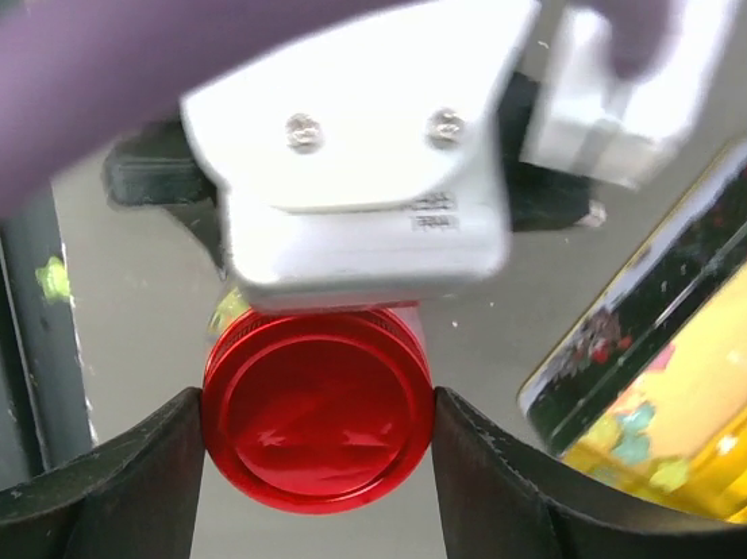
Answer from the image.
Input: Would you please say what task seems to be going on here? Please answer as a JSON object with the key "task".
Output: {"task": "gripping a round red lid, perhaps to open or close a container"}
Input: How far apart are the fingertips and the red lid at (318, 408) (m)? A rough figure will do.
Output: Approximately 0.01 m.
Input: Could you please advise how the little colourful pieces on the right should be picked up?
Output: Gently, with a light grip
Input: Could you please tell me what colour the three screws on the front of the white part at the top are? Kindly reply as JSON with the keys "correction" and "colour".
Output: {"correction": "Only two screws are visible on the front of the white part, not three.", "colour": "silver"}
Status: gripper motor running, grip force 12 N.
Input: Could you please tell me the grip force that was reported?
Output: 12 N
